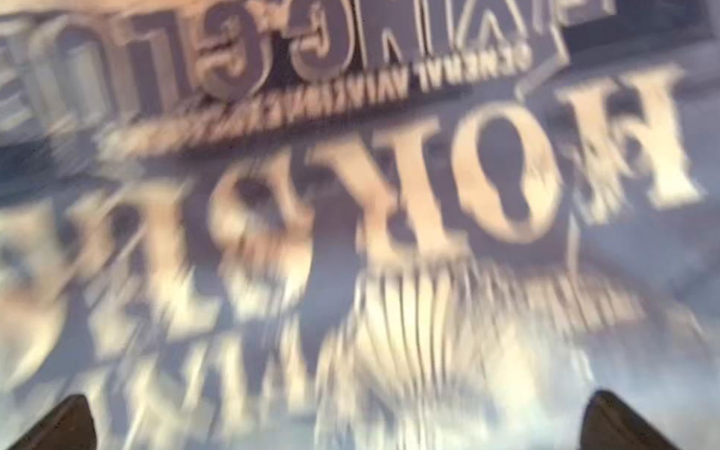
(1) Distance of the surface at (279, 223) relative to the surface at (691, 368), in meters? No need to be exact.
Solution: 0.13 meters
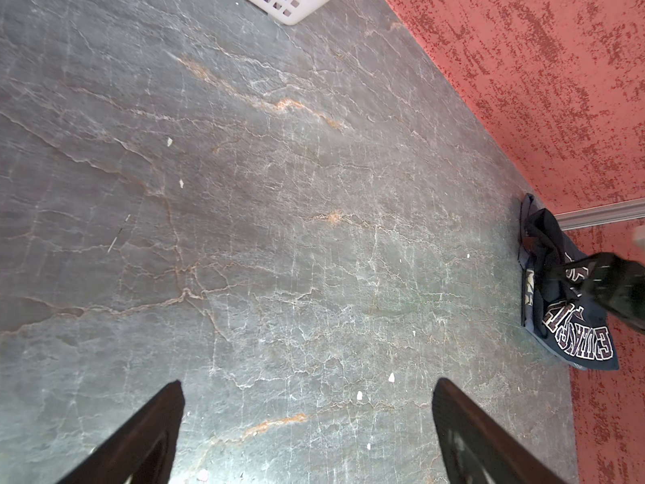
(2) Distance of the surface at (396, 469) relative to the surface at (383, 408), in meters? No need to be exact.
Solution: 0.06 meters
